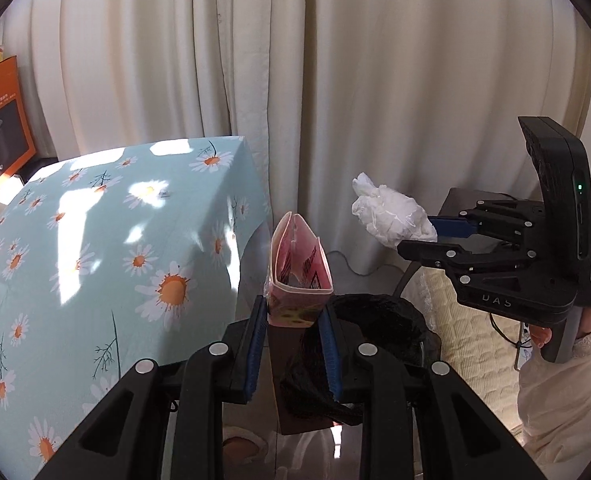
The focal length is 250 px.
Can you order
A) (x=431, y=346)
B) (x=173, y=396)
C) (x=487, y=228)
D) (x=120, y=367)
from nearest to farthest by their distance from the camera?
(x=173, y=396) < (x=120, y=367) < (x=487, y=228) < (x=431, y=346)

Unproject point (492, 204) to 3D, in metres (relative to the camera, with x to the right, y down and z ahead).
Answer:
(0.174, -0.031, 0.164)

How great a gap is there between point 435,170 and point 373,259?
46.9 cm

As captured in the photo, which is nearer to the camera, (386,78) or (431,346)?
(431,346)

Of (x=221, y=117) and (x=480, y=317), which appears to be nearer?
(x=480, y=317)

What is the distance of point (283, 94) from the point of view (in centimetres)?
56.5

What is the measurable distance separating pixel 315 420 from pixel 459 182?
32.93 inches

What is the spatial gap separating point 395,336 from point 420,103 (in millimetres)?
622

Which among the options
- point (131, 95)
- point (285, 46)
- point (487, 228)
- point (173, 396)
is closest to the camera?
point (173, 396)

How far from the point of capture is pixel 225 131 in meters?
0.66

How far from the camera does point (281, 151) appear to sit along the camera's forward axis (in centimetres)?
68.8

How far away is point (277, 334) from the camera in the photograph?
1.885 feet

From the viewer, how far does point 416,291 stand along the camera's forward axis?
0.68 metres

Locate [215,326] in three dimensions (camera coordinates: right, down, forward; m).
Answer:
(-0.088, 0.095, 0.251)

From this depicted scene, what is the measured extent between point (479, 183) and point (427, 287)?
1.502 feet

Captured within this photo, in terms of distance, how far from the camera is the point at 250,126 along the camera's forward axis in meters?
0.62

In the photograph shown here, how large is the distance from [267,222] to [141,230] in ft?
1.00

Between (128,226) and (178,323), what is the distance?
0.422 ft

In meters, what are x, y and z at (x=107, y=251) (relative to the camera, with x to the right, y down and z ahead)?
(-0.185, 0.011, 0.191)

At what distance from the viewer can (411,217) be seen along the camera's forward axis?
7.01 inches

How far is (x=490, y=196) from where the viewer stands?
0.53 metres

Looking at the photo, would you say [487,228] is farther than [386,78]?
No

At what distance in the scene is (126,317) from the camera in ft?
0.49
